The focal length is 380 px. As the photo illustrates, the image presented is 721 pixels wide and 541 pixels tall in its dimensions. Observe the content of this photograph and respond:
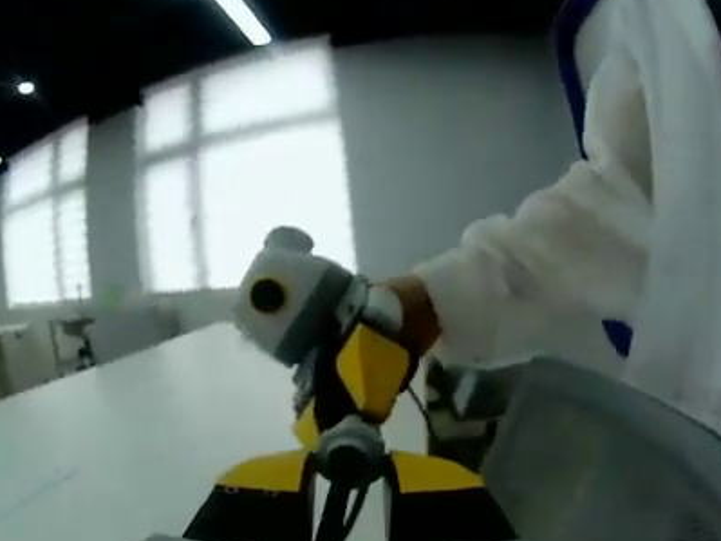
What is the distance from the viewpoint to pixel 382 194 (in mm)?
2421

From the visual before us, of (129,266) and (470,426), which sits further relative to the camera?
(129,266)

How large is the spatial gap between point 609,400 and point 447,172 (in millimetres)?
2312

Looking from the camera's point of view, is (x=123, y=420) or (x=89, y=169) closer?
(x=123, y=420)

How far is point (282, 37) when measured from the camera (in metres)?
2.42

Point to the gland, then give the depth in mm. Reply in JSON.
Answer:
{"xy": [346, 453], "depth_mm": 104}

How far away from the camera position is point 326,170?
8.097ft

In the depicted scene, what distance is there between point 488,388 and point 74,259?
11.269 feet

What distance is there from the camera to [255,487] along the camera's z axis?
0.08 metres

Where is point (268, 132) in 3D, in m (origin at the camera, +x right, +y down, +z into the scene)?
(-0.637, -0.964, 2.498)

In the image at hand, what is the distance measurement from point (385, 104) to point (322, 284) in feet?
7.97

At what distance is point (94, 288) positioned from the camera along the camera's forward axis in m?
2.75

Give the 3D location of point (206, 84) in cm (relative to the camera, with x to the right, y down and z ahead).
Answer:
(-117.1, -144.9, 253.3)

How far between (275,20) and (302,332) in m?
2.83

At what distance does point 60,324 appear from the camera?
7.928 feet

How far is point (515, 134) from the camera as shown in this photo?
229.2cm

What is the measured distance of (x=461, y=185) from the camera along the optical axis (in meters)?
2.36
